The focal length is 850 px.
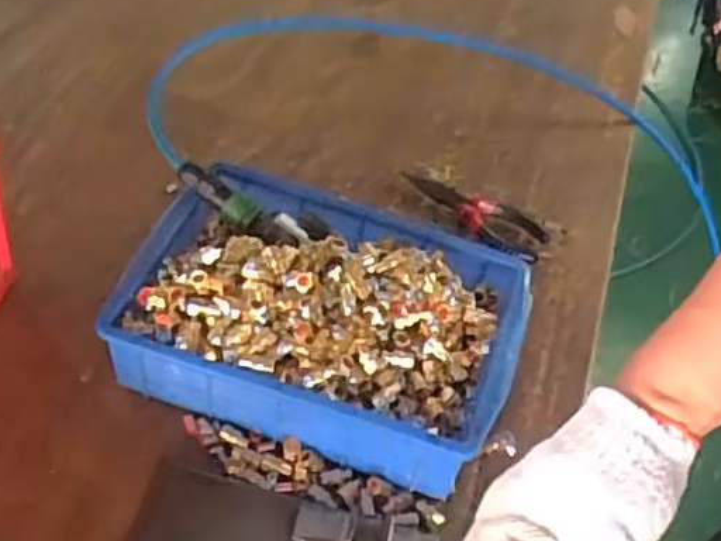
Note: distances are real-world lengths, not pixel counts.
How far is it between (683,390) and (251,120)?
59.9 cm

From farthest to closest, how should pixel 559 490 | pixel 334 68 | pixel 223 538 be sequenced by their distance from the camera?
1. pixel 334 68
2. pixel 223 538
3. pixel 559 490

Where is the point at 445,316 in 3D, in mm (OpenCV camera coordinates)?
(65, 35, 653)

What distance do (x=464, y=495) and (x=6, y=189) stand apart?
1.684 feet

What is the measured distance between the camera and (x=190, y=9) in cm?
114.1

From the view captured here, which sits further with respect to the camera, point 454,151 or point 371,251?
point 454,151

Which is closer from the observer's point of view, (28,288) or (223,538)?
(223,538)

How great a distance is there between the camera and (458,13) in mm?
1130

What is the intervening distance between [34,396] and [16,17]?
21.66 inches

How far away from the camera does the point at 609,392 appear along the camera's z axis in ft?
1.43

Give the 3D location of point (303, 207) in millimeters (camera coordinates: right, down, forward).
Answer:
(-49, -54, 732)

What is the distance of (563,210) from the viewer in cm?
89.3

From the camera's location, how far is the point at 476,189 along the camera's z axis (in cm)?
89.6

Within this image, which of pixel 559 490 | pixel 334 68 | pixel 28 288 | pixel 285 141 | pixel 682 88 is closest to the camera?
pixel 559 490

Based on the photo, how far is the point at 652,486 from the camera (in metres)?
0.41

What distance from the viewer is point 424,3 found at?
45.07 inches

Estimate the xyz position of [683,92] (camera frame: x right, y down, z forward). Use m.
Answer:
(0.895, -0.494, 2.380)

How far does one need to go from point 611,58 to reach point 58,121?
2.234 feet

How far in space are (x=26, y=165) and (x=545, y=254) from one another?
0.52 meters

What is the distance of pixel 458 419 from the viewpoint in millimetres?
641

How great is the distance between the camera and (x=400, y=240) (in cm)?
72.4

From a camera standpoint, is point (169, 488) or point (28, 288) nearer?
point (169, 488)

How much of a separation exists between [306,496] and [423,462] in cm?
9.4
